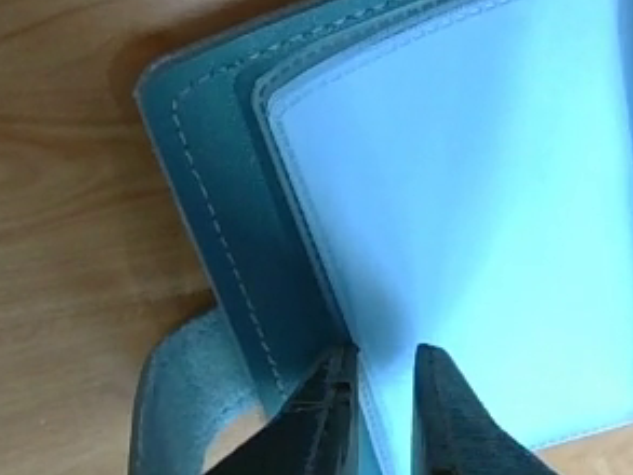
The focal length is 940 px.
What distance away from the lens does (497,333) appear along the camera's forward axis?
6.27 inches

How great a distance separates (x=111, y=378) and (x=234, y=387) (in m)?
0.019

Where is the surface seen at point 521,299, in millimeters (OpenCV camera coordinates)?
(35, 11, 157)

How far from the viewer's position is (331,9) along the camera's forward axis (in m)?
0.122

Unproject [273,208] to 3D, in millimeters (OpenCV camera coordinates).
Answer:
(-6, -4, 134)

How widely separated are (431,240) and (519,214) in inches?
0.62

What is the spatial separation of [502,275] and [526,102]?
0.099ft

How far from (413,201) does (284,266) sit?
0.071 feet

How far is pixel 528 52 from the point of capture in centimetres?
13.5

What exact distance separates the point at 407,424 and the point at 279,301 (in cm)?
3.8

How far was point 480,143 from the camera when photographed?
0.457ft

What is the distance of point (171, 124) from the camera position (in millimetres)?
123

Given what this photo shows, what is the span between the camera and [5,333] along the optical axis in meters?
0.133

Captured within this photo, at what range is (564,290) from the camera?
0.525ft

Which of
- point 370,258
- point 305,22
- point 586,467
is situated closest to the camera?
point 305,22

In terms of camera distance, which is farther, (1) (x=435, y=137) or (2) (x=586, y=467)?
(2) (x=586, y=467)

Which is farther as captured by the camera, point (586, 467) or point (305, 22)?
point (586, 467)

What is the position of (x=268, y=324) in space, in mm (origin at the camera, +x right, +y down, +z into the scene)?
(-7, 13, 143)

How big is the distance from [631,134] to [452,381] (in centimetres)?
5.6

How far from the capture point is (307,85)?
0.126m

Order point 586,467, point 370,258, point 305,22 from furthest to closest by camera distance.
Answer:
point 586,467 > point 370,258 > point 305,22

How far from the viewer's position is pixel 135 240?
13.2cm
